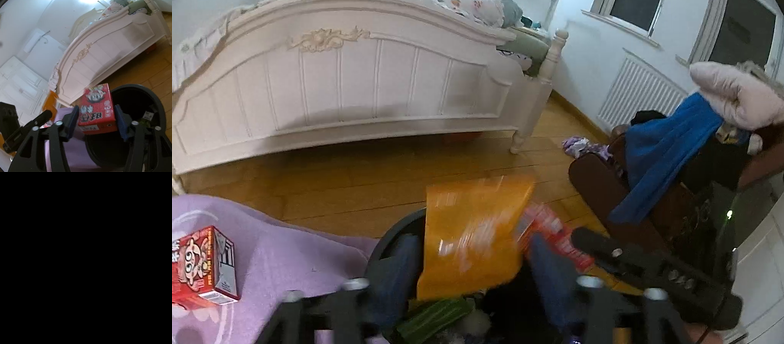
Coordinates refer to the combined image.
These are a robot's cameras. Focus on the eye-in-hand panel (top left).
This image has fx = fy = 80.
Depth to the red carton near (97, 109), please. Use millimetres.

114 mm

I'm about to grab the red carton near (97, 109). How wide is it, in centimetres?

4.8 cm

